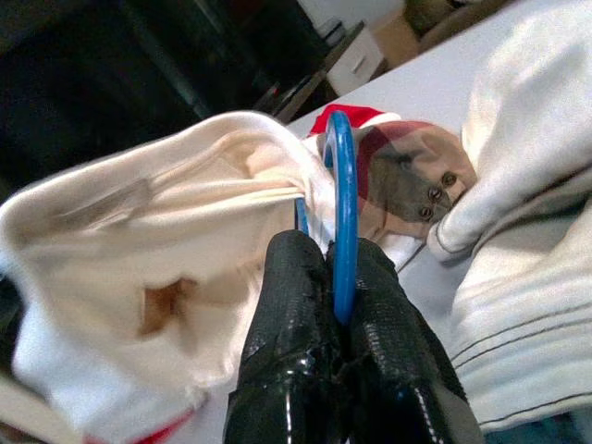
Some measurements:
Which one is closer up, the surface at (71, 179) or the surface at (394, 169)? surface at (71, 179)
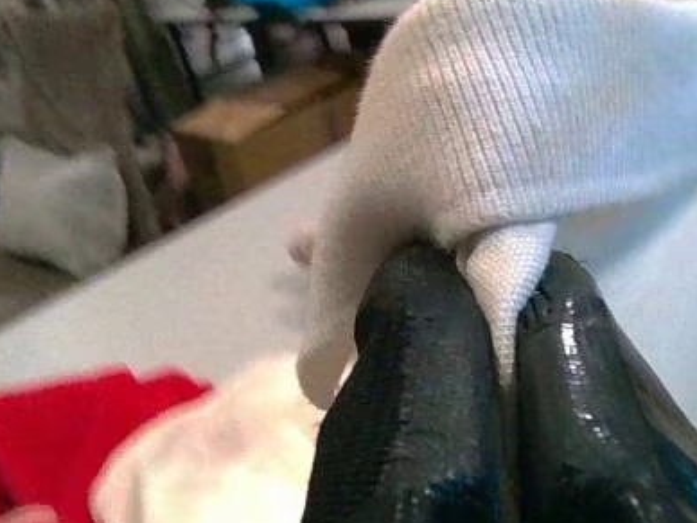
Which one is closer up, the surface at (65, 513) or the surface at (599, 92)? surface at (599, 92)
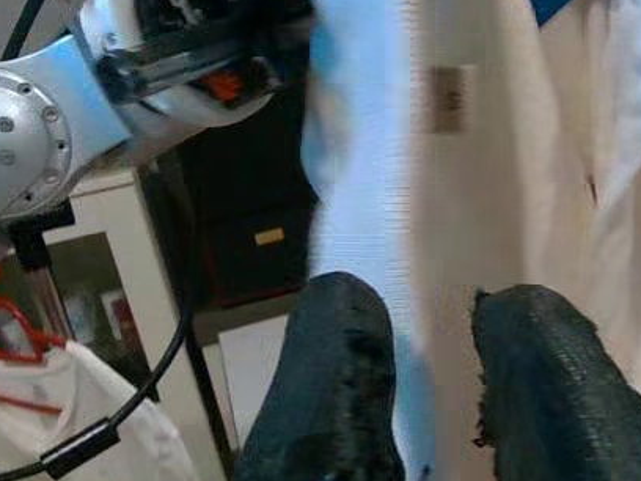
Which one is closer up, the surface at (528, 385) or the surface at (406, 206)? surface at (528, 385)
